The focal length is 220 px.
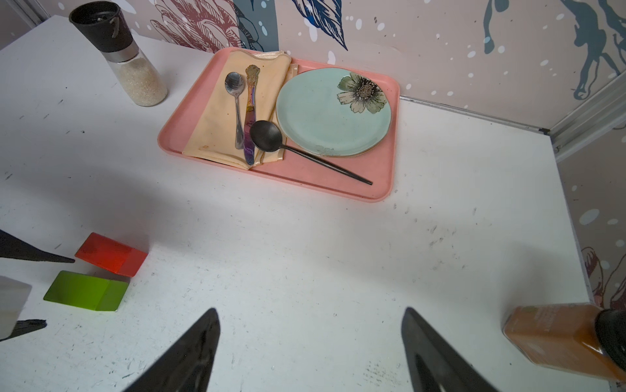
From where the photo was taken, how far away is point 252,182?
13.33 inches

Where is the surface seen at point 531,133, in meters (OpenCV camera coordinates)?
(0.399, -0.102, 0.397)

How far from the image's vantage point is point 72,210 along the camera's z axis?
310mm

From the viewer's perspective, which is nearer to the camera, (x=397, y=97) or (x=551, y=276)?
(x=551, y=276)

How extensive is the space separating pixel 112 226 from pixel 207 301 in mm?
172

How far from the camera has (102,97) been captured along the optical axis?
0.411m

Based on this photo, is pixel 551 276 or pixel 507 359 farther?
pixel 551 276

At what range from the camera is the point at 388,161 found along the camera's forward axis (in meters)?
0.357

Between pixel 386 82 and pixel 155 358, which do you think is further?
pixel 386 82

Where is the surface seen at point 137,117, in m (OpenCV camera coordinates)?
(-0.312, -0.127, 0.391)

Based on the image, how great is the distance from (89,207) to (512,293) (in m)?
0.581

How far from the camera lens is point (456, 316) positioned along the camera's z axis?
26.4 cm

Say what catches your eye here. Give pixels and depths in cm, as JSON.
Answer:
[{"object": "pink tray", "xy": [379, 177], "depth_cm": 34.4}]

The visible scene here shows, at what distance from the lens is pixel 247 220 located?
1.020 feet

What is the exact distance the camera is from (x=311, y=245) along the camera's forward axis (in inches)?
11.74

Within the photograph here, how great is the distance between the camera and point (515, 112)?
0.420 meters

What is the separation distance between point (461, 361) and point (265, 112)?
15.07 inches

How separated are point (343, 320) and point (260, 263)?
120 mm
